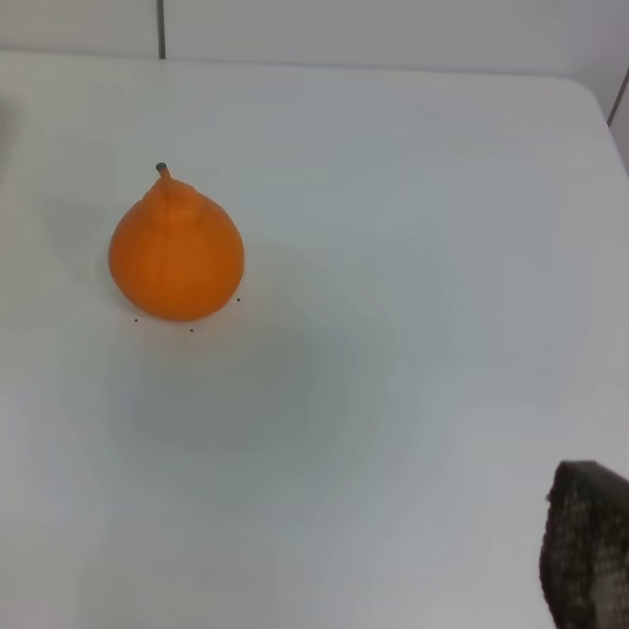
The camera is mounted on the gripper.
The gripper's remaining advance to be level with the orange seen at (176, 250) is 13.5 inches.
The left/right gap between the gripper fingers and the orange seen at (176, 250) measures 0.7 inches to the left.
